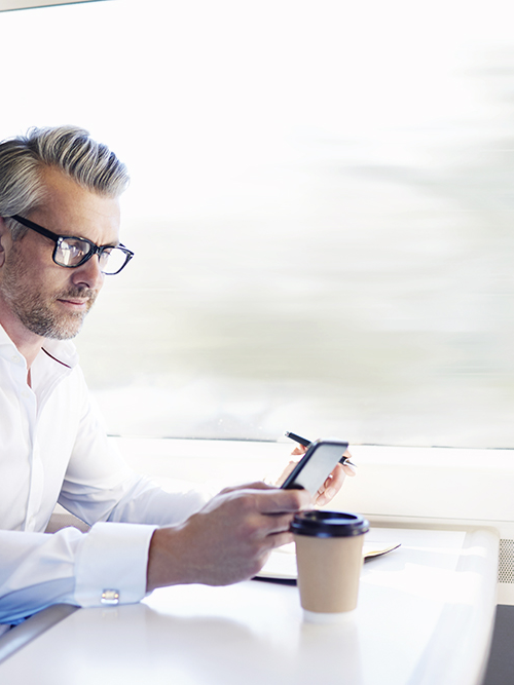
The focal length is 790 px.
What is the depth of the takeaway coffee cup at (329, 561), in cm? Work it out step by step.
Opposite edges: (329, 511), (329, 613)
Real span ≈ 11.9 cm
Apparent span = 613 - 511 = 102 px
Depth = focal length · real span / apparent span = 790 · 11.9 / 102 = 92.2 cm
